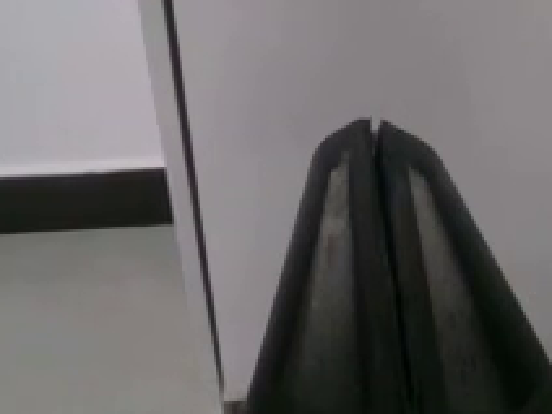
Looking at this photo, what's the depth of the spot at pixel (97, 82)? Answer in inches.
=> 25.8 inches
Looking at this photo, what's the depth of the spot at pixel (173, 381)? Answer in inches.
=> 27.1 inches
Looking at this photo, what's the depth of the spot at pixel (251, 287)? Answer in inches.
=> 16.9 inches
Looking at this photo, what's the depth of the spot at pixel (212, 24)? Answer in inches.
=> 12.1 inches
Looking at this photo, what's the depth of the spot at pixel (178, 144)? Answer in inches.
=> 13.6 inches
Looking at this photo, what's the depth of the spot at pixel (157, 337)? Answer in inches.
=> 27.9 inches
